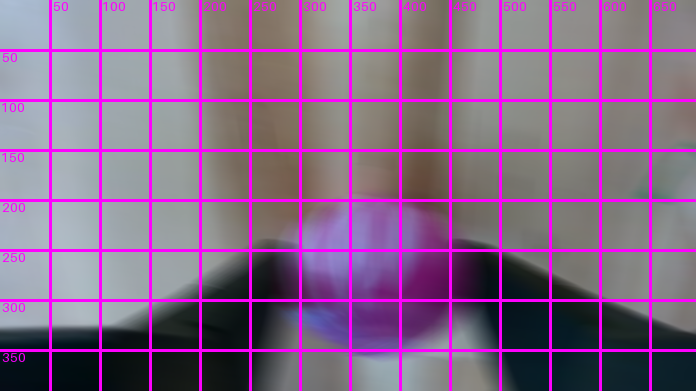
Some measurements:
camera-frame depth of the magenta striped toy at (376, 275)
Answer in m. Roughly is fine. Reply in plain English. 0.09 metres.
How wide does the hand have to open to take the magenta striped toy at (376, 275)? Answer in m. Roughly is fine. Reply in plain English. Somewhere near 0.05 metres.
